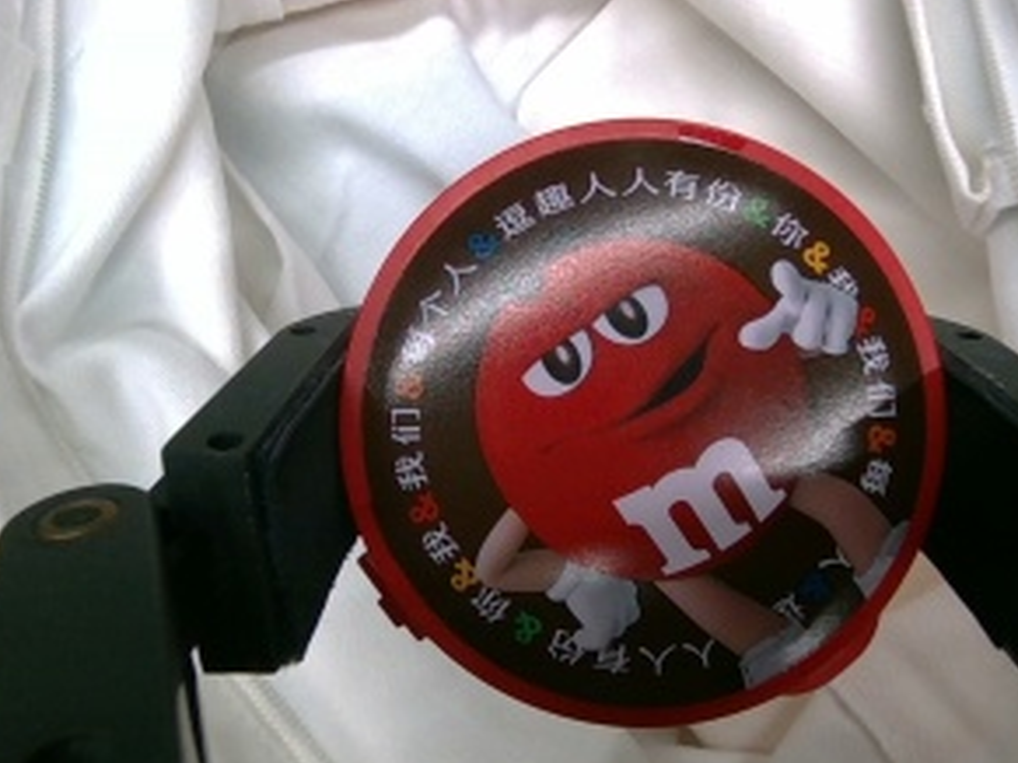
I'm about to grab the round red candy tin. How wide is it in m? Return JSON.

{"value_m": 0.065}

Depth estimate for the round red candy tin, please. Answer in m. Return JSON.

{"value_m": 0.081}

Depth reading at the cloth bag in m? Return JSON.

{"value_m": 0.165}

